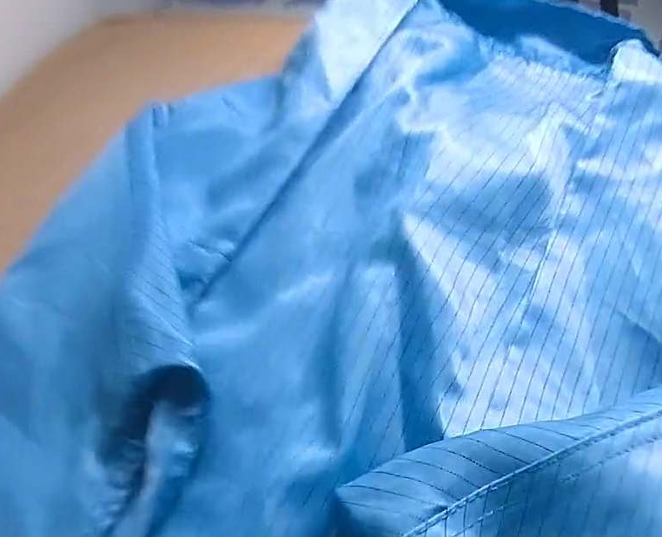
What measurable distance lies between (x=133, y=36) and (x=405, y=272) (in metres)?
0.348

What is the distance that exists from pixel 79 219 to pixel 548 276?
0.699 feet

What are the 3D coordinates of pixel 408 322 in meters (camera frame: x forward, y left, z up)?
(0.181, -0.027, -0.018)

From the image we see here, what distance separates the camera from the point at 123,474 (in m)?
0.170

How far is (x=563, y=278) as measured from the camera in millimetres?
184

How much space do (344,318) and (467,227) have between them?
0.059 meters

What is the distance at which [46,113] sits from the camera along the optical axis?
0.351m

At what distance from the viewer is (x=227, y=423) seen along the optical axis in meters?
0.170

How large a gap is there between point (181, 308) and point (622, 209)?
7.02 inches

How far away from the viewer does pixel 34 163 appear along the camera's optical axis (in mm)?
315

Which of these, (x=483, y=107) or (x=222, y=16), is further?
(x=222, y=16)

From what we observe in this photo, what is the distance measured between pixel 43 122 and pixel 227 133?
17.8 centimetres

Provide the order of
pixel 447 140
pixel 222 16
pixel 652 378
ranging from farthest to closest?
pixel 222 16 > pixel 447 140 > pixel 652 378

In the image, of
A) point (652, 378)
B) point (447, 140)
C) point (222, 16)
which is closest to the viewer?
point (652, 378)

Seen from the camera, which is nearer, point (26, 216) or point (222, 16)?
point (26, 216)

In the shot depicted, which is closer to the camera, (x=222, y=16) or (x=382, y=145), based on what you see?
(x=382, y=145)

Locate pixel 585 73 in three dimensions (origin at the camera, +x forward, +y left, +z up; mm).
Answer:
(260, -132, 117)

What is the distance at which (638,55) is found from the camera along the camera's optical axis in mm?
237

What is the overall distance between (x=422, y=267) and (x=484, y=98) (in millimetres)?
108

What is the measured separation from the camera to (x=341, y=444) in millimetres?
158

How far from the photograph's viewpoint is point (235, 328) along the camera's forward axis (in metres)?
0.190

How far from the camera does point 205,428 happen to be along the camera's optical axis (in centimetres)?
17.2

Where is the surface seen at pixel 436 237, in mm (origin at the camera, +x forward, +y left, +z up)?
(200, -39, 12)
